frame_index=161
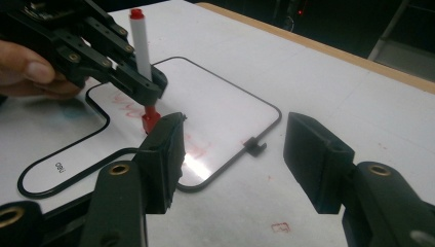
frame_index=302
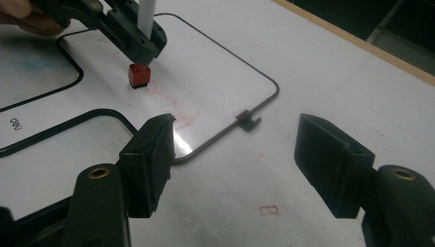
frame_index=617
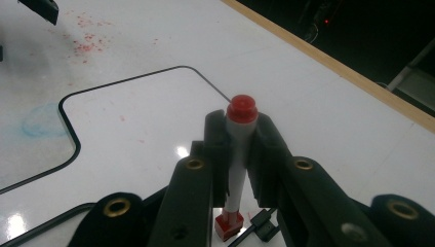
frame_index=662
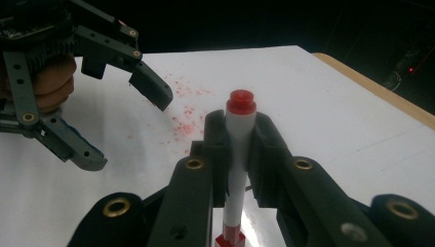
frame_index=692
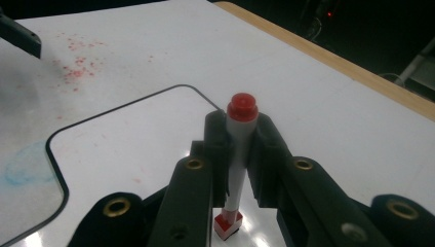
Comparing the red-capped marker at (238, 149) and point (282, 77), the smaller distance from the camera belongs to the red-capped marker at (238, 149).
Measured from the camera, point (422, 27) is 123 centimeters away.
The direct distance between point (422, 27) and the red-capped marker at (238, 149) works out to 169 centimeters.
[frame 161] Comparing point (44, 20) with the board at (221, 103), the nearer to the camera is point (44, 20).
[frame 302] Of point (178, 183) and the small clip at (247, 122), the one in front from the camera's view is point (178, 183).
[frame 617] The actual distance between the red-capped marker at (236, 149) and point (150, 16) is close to 38 centimeters.
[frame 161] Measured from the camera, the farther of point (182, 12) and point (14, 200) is point (182, 12).
